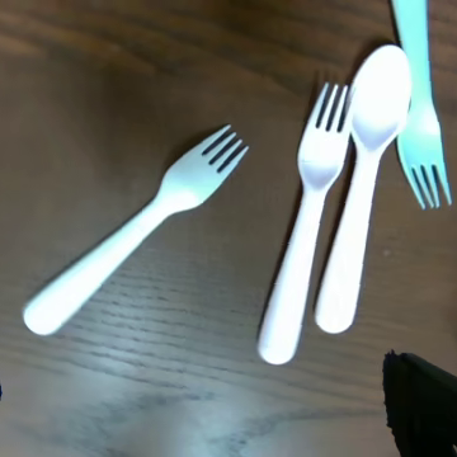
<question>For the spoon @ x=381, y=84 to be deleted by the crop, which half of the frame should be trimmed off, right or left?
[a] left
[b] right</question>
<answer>b</answer>
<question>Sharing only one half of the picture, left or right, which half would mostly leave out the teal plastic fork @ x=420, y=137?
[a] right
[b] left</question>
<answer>b</answer>
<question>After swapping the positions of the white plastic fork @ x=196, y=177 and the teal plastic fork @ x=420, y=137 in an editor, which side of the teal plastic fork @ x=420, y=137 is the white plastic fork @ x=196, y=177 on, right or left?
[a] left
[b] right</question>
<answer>b</answer>
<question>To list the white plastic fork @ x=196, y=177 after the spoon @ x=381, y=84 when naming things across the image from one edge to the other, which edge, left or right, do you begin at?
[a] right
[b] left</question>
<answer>a</answer>
